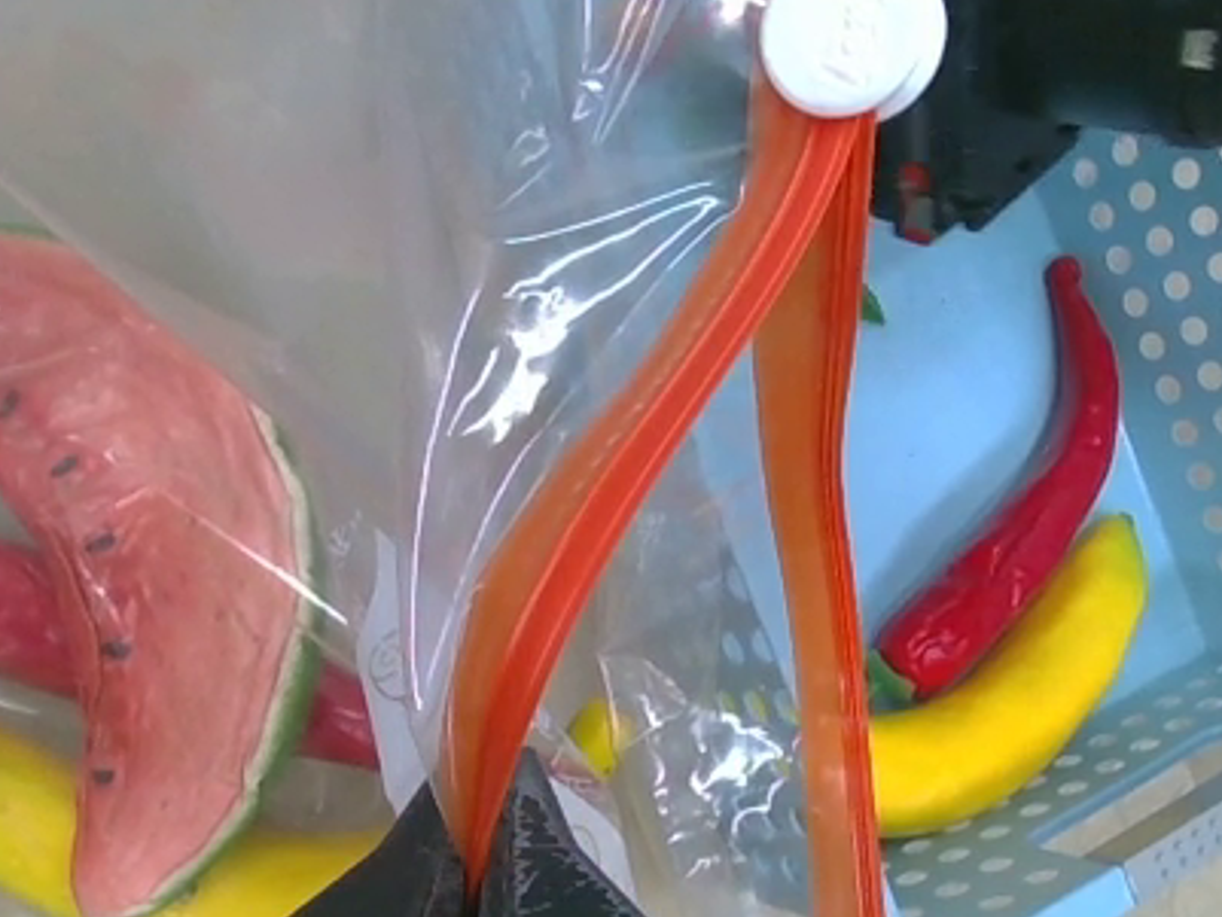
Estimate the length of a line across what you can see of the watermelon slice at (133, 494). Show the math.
True size ≈ 13.0 cm
Edge pixels: (64, 248), (230, 838)
Size in pixels = √((230 − 64)² + (838 − 248)²) = 613 px
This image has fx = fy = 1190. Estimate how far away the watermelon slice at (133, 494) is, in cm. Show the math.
Distance = focal length × true size ÷ size in pixels = 1190 × 13.0 ÷ 613 = 25.2 cm
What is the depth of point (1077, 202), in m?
0.382
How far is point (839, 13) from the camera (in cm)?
10.9
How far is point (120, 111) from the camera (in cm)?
29.9
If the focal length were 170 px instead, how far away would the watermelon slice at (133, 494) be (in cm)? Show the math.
Distance = focal length × true size ÷ size in pixels = 170 × 13.0 ÷ 613 = 3.6 cm
